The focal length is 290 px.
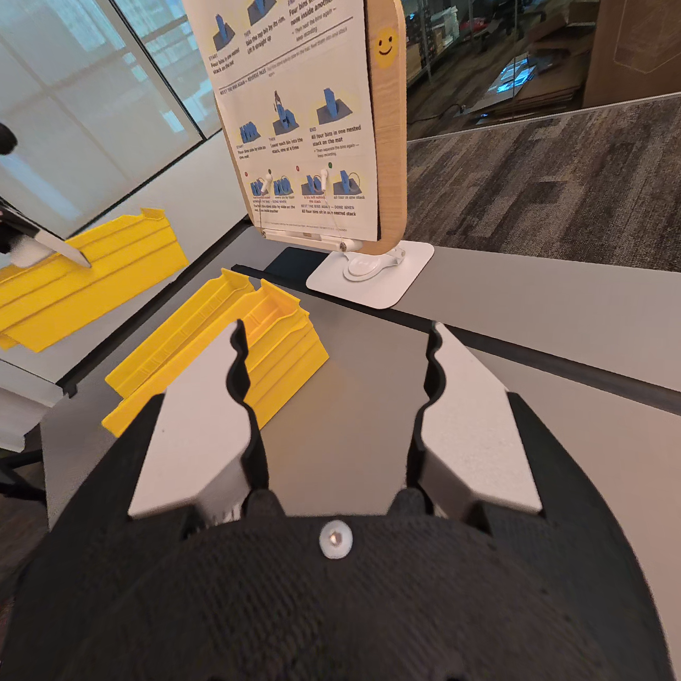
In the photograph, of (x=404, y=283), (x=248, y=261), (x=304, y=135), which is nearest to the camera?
(x=304, y=135)

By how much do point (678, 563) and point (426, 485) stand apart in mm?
285

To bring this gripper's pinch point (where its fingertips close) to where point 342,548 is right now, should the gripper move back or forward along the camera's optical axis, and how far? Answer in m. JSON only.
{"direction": "back", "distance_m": 0.102}

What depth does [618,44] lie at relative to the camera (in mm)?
1582

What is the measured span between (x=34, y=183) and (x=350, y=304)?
289.3 centimetres

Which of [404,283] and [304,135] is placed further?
[404,283]

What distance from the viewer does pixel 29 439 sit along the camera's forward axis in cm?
213.5

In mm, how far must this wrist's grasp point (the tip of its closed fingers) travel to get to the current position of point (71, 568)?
125

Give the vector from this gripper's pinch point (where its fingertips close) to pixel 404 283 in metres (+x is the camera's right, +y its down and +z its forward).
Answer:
(0.110, -0.084, 0.331)

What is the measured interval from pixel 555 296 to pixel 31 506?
2.671 meters

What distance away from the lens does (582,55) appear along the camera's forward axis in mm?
1953

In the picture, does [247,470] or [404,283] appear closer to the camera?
[247,470]

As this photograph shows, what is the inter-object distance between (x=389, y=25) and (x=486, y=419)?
31.9 cm

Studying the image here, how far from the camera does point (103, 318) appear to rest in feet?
8.214

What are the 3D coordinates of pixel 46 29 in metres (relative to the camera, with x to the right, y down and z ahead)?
(-1.951, -2.064, 1.899)

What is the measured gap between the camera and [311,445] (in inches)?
14.65

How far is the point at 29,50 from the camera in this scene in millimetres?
1875

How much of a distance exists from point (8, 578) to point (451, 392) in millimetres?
2437

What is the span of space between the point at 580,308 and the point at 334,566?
1.383 feet

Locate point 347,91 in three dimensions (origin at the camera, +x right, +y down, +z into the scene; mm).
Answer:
(7, -244, 280)

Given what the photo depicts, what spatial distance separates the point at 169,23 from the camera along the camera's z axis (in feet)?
7.560

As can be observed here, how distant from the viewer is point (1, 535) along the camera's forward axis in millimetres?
1625

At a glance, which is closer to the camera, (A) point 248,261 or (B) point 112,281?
(B) point 112,281

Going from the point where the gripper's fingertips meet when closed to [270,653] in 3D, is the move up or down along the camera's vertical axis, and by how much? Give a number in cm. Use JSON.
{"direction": "down", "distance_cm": 5.6}

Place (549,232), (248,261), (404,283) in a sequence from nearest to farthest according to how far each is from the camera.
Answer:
(404,283) < (248,261) < (549,232)

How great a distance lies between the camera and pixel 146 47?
2252 millimetres

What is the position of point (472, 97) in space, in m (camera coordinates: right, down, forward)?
(1.274, -2.336, 2.749)
